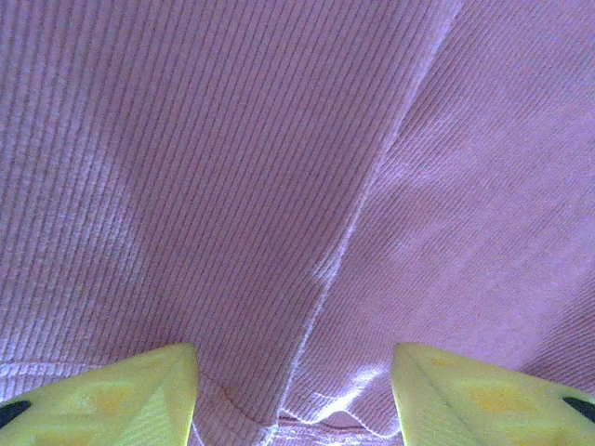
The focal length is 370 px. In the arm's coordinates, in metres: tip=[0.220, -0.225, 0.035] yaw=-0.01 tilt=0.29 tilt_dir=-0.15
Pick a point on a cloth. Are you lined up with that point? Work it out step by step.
Cloth: pixel (294, 188)
Going straight down, the gripper lands at: (288, 344)
Offset right in the picture ≈ 0.005 m
Offset up in the picture ≈ 0.041 m
Picture right, in the arm's axes = (cos(yaw), sin(yaw)) = (cos(-0.01), sin(-0.01)) = (1.000, -0.010)
Picture up, in the arm's axes = (-sin(yaw), cos(yaw)) = (0.010, 1.000)
Move = offset right × picture right + offset up × picture up = 0.005 × (1.000, -0.010) + 0.041 × (0.010, 1.000) = (0.005, 0.041) m
Goal = tip + move = (0.220, -0.225) + (0.005, 0.041) = (0.225, -0.184) m
Length of the move = √(0.005² + 0.041²) = 0.041 m
Lined up (within 0.02 m)? 0.041 ≥ 0.02, so no
